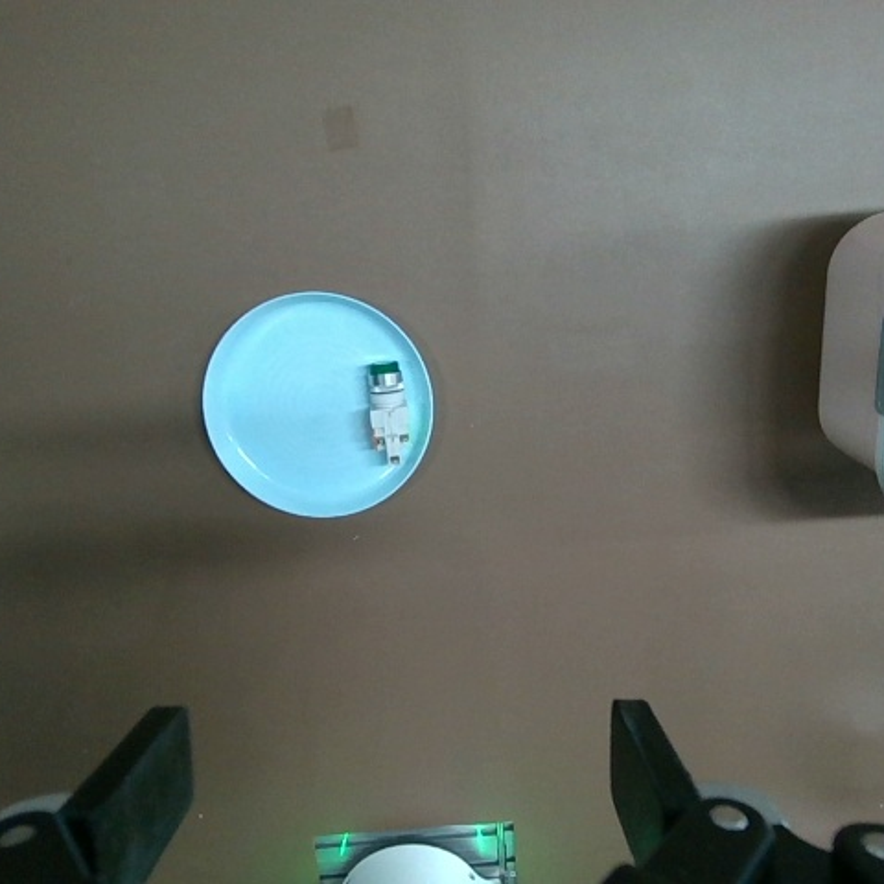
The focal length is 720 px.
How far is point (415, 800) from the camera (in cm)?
68.8
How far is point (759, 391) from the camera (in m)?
0.599
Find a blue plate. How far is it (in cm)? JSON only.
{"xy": [286, 404], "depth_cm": 58.5}
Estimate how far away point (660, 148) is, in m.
0.550
